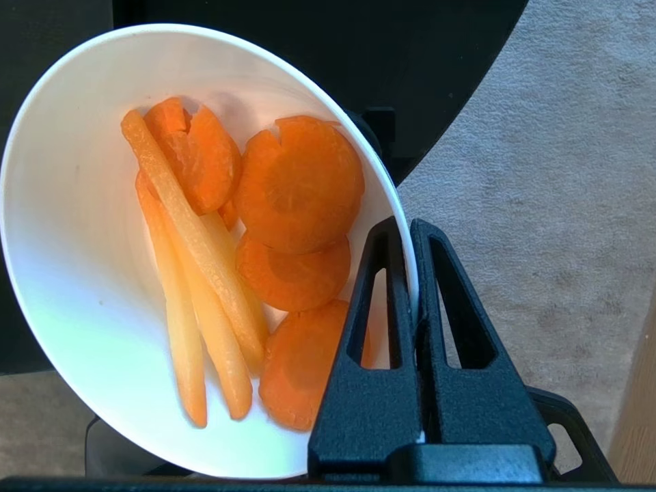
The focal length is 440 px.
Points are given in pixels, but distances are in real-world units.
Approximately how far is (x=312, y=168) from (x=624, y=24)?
74.5 cm

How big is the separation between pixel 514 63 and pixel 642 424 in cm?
73.2

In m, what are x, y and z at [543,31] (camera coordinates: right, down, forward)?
(0.331, -0.331, 0.645)

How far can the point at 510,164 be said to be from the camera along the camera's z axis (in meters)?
0.694

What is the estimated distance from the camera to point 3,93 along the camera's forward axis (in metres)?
0.307

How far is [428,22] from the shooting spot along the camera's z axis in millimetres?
266

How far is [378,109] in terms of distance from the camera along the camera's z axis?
0.931ft

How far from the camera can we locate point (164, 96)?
0.447 ft

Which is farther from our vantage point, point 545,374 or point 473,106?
point 545,374

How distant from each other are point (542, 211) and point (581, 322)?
0.740ft

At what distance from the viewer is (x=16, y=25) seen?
295 millimetres

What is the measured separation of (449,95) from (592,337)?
68.1 cm

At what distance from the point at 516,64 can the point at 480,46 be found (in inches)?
18.29

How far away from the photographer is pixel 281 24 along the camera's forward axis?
27.6cm

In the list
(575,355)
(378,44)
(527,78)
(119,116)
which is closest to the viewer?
(119,116)

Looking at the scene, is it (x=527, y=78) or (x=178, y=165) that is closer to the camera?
(x=178, y=165)

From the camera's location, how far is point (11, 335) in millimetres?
363

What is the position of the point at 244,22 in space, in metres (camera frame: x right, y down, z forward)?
(-0.051, -0.139, 0.279)

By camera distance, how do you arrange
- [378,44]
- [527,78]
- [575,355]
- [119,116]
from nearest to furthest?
[119,116]
[378,44]
[527,78]
[575,355]

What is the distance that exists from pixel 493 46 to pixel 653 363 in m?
0.790

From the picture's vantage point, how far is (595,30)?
2.080ft

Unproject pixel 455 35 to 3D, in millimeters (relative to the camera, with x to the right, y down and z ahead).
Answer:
(80, -131, 268)

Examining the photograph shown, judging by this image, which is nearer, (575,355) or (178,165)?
(178,165)
